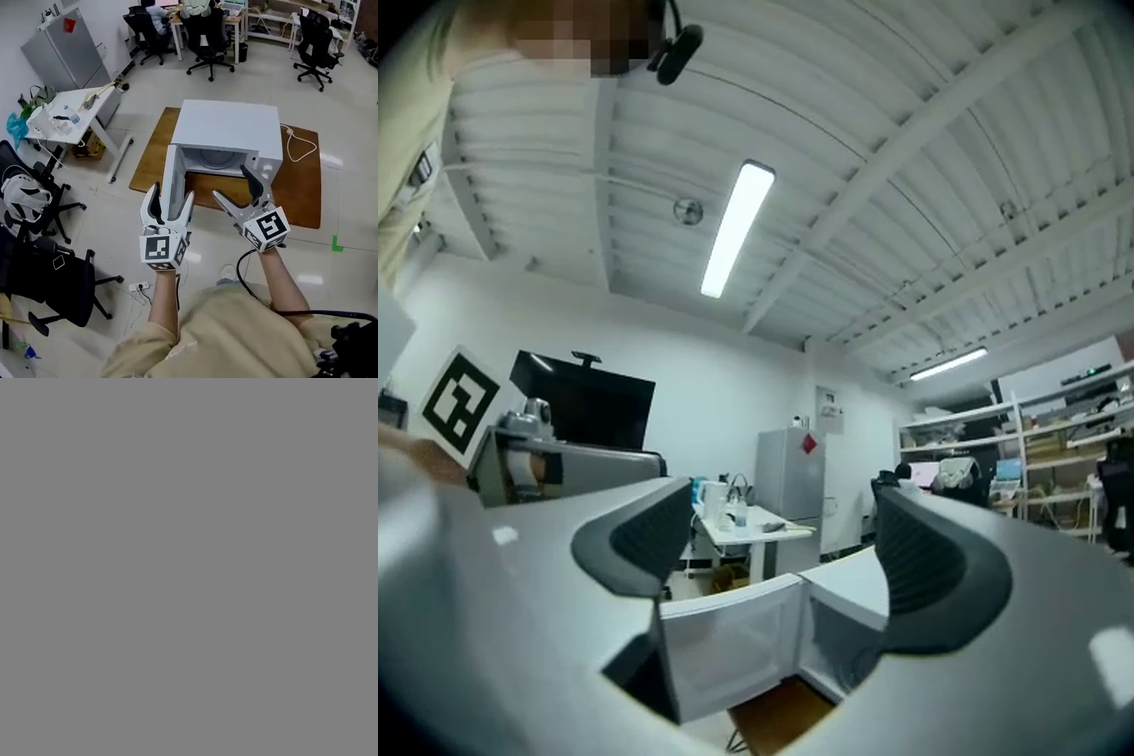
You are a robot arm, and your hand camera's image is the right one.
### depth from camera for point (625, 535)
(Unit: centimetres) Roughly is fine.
5 centimetres

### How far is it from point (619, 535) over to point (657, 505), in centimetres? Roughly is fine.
2 centimetres

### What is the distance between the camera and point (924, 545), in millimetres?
47 millimetres

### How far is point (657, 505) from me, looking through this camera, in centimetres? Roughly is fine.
7 centimetres

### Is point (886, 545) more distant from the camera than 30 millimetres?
Yes

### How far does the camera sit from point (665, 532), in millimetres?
73 millimetres

